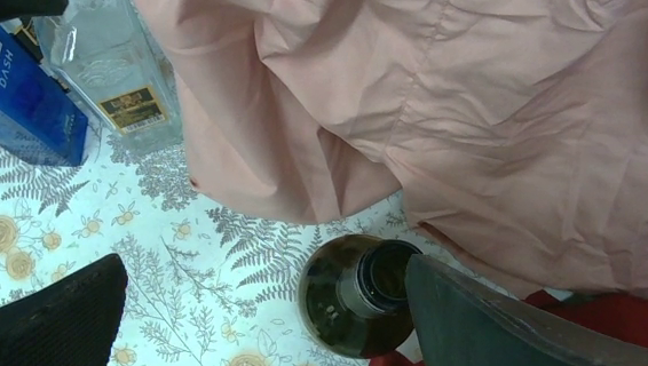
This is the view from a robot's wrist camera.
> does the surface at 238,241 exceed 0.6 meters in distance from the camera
no
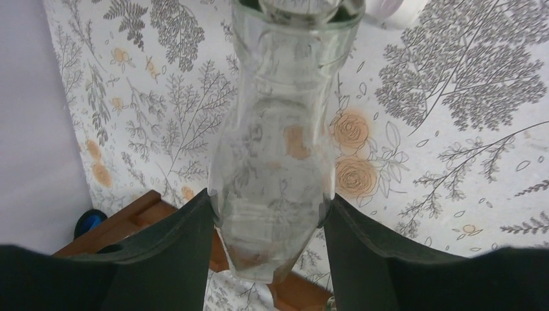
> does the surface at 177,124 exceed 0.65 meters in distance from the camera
no
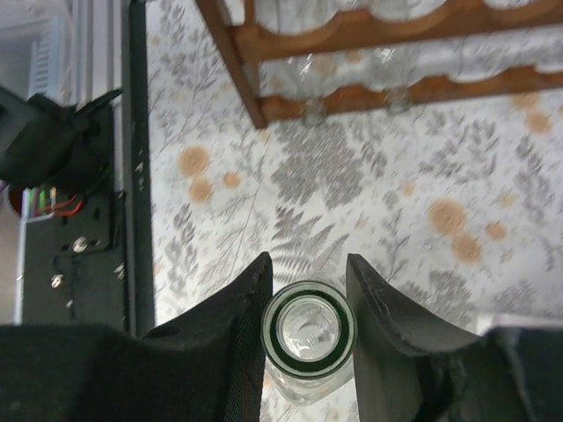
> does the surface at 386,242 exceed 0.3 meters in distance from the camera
yes
